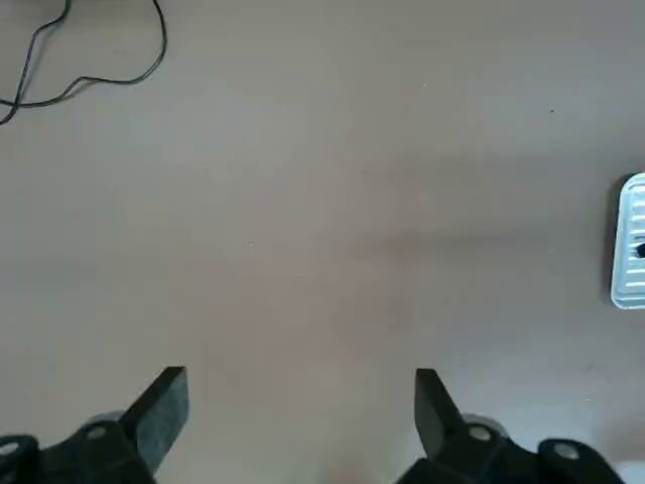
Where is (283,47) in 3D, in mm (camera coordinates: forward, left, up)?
(512, 53, 263)

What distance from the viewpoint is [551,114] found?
51.8 cm

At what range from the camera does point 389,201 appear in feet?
1.82

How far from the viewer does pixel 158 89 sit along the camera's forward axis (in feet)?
1.75

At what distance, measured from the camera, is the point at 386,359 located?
618mm

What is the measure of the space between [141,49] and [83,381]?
535 millimetres

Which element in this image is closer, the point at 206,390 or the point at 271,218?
the point at 271,218

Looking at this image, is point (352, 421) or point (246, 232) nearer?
point (246, 232)

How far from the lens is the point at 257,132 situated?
0.54m

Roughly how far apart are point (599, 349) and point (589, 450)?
635 mm

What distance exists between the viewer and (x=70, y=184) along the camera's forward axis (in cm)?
57.0

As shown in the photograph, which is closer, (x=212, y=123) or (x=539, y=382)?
(x=212, y=123)

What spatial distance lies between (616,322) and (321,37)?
595mm

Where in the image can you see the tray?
[633, 217]

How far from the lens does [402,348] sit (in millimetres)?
613

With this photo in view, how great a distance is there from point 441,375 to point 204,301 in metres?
0.39

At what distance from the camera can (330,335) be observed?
0.61m

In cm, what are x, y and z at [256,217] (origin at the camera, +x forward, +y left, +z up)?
(57.1, 9.9, 4.4)
